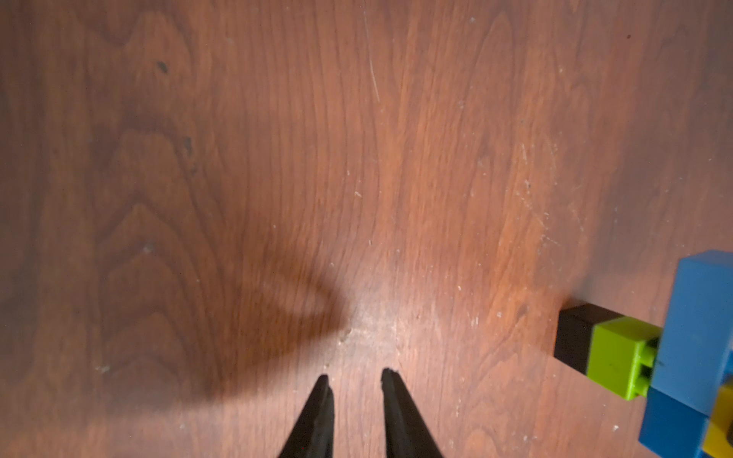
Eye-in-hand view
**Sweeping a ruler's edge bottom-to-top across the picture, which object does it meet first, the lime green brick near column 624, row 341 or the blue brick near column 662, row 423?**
the blue brick

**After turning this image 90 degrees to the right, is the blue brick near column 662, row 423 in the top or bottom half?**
bottom

